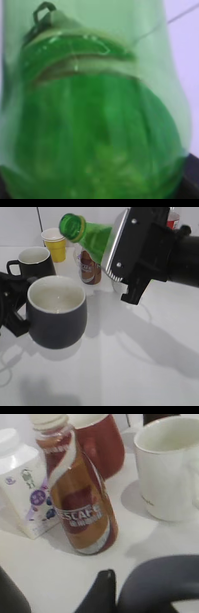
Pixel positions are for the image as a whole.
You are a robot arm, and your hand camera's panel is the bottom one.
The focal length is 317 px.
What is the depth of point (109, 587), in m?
0.10
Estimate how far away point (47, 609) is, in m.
0.30
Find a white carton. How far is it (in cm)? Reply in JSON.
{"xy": [16, 481], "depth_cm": 35.3}
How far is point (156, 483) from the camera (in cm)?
33.6
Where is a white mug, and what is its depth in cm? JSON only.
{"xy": [175, 468], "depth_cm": 31.6}
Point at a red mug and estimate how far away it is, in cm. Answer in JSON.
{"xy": [98, 436], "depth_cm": 43.1}
